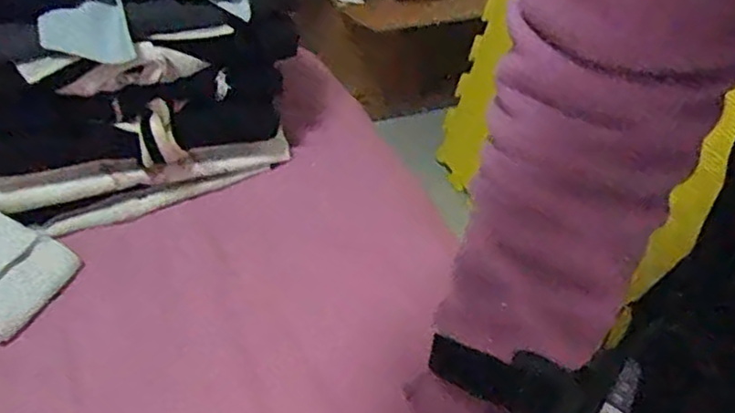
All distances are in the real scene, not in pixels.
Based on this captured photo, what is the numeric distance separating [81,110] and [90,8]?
0.07 m

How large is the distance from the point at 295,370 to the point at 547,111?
17.54 inches

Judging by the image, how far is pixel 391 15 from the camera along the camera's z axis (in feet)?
4.19

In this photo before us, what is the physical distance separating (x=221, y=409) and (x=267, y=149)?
0.25 meters

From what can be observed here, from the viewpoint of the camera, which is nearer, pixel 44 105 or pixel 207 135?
pixel 44 105

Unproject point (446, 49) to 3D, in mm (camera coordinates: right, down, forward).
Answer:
(146, -292, 1316)

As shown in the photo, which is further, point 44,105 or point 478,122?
point 478,122

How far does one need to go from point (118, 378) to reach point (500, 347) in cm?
38.7

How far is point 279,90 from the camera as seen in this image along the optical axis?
58.2cm

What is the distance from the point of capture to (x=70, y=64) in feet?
1.53

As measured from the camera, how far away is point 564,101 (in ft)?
1.03

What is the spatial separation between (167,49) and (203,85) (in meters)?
0.05

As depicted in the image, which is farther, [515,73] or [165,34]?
[165,34]

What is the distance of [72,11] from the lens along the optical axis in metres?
0.46

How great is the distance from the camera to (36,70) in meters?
0.46

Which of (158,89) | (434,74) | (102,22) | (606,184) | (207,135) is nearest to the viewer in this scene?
(606,184)

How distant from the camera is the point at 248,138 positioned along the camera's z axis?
592 mm

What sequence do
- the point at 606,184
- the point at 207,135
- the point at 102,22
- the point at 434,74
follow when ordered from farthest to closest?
the point at 434,74 → the point at 207,135 → the point at 102,22 → the point at 606,184

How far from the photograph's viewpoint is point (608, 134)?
0.32m

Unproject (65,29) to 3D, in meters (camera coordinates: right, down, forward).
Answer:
(-0.199, -0.116, 0.452)

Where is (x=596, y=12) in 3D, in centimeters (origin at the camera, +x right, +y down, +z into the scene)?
(8.9, -7.5, 27.8)

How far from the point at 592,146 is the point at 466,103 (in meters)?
1.03

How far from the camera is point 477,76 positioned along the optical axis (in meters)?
1.31
